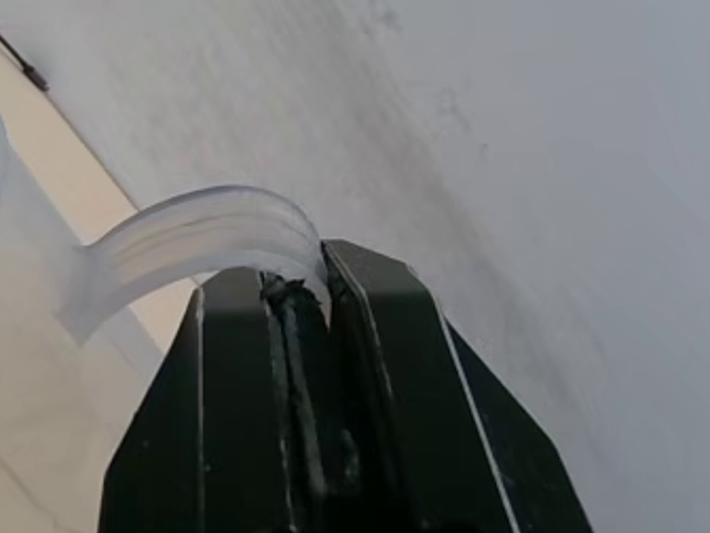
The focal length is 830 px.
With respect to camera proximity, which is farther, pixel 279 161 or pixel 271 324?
pixel 279 161

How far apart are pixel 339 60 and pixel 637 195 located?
301 mm

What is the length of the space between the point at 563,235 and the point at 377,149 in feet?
0.641

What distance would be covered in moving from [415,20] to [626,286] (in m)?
0.327

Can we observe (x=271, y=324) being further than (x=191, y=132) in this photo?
No

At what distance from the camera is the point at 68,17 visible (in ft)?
2.260

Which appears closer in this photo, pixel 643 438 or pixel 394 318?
pixel 394 318

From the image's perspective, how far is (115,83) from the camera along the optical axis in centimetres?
71.6

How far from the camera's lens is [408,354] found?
6.9 cm

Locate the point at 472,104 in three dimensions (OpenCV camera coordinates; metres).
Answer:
(0.102, -0.144, 0.758)

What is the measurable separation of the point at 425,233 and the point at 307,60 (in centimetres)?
19.8

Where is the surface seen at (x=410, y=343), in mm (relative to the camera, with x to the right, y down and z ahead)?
(4, 6, 70)

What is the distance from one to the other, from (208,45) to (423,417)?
2.284 feet

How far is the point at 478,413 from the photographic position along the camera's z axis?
6.6 cm

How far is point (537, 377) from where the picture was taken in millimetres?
862

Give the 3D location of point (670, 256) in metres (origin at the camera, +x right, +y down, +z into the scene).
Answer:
(0.293, -0.009, 0.820)

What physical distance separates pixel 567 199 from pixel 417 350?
753 millimetres

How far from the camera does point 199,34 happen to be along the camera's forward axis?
711 millimetres

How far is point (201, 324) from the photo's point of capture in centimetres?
7.0

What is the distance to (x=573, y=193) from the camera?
2.603 ft

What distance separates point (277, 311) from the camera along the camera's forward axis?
3.00 inches
